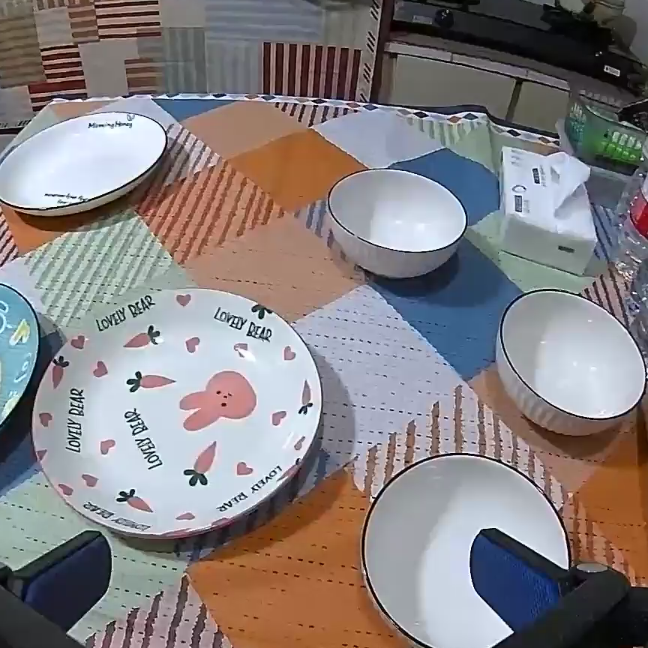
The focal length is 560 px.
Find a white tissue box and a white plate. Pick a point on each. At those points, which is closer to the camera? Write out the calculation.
White tissue box: at (541, 232), depth ≈ 47.0 cm
White plate: at (183, 405), depth ≈ 39.5 cm
Depths: 39.5 < 47.0
Closer to the camera: white plate
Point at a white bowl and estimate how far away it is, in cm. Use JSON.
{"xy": [571, 367], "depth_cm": 40.8}
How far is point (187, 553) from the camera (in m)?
0.340
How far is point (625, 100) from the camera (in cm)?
113.5
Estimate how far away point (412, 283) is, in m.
0.477
